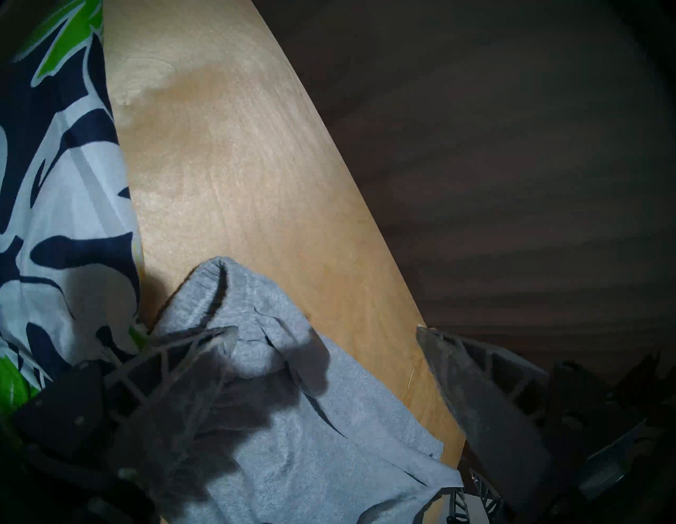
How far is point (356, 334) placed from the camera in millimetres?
256

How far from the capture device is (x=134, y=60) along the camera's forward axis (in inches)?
4.83

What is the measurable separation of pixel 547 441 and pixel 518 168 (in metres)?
0.745

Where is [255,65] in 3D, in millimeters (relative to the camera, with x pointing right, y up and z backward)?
(-63, 159, -191)

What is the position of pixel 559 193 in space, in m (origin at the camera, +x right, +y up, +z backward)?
(0.581, 0.171, -0.571)

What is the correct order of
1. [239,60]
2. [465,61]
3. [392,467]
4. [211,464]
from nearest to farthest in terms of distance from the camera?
[211,464] < [239,60] < [392,467] < [465,61]

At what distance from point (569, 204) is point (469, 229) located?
0.282 meters

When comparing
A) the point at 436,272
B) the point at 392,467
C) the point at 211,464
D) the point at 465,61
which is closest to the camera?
the point at 211,464

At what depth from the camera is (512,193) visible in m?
0.639

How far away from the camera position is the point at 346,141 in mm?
782

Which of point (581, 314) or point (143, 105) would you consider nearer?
point (143, 105)

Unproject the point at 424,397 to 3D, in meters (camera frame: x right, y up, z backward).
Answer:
(0.133, -0.200, -0.356)

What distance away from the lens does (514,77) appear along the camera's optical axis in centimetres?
47.5

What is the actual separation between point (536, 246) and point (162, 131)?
0.895 metres

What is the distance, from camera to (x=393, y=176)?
2.579 feet

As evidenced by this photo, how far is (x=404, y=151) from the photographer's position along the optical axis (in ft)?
2.367

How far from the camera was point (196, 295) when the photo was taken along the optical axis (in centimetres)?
13.4

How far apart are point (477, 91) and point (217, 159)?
647mm

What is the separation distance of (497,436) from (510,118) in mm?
715

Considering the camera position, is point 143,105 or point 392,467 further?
point 392,467

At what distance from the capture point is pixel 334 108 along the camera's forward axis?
733 millimetres

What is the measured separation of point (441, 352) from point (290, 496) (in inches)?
6.63
